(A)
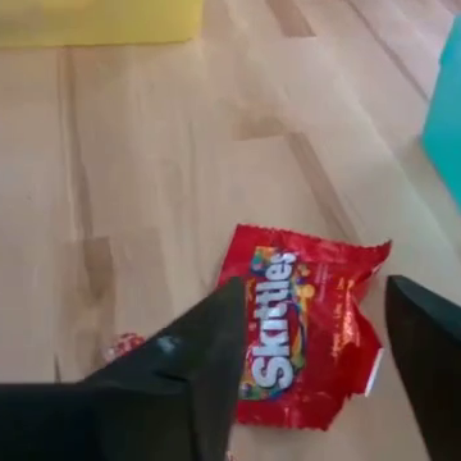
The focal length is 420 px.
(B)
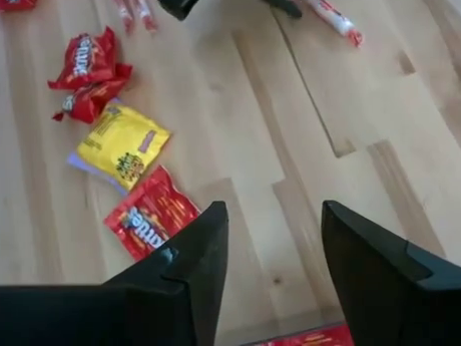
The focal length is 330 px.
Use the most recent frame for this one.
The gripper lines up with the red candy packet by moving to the left.
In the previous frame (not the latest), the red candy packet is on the right.
